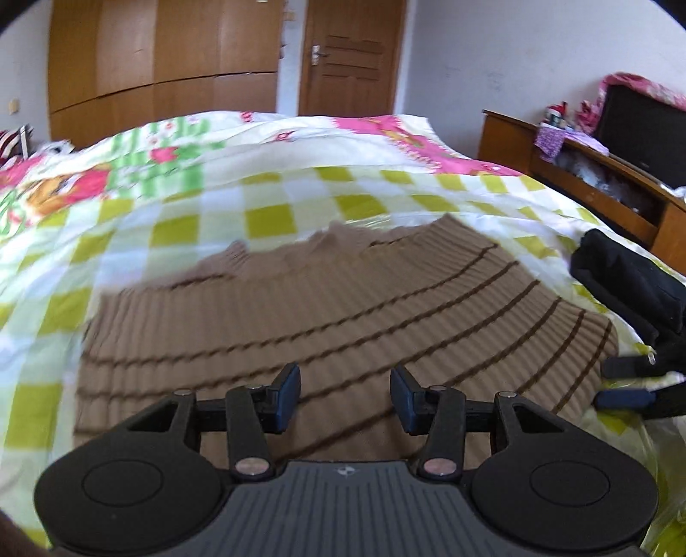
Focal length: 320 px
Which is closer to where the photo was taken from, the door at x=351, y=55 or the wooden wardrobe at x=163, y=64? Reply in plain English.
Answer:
The wooden wardrobe is closer to the camera.
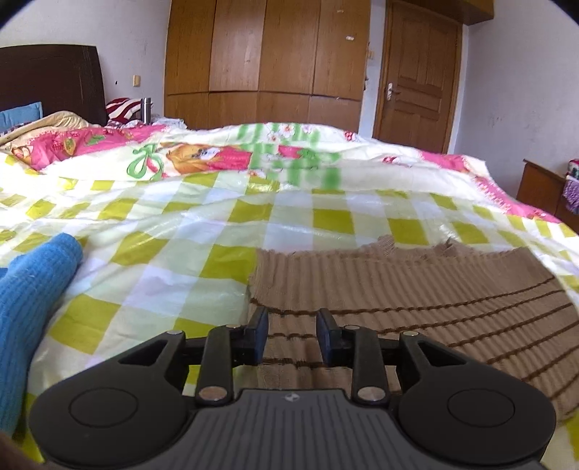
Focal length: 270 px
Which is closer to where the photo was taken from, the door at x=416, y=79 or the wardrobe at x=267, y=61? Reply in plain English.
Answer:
The wardrobe is closer to the camera.
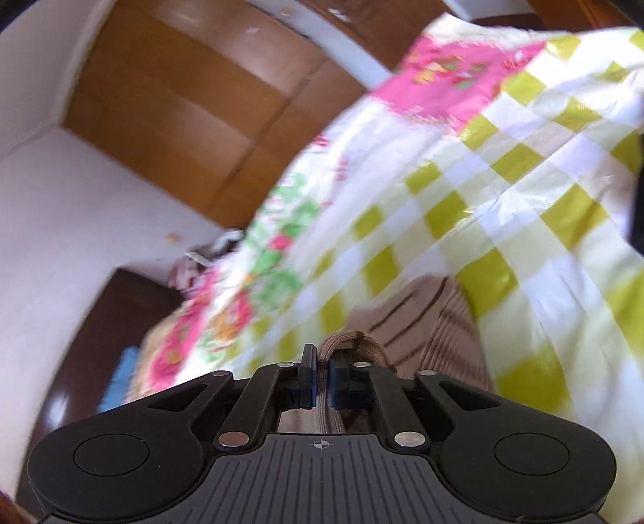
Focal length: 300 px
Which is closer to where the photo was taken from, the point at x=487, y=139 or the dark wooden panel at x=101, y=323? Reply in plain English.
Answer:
The point at x=487, y=139 is closer to the camera.
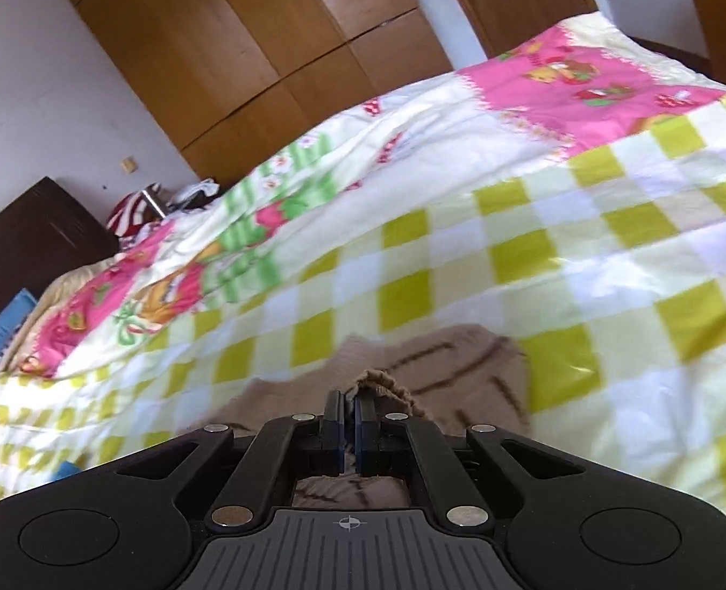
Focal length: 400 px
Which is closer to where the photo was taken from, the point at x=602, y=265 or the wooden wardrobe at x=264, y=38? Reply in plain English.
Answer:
The point at x=602, y=265 is closer to the camera.
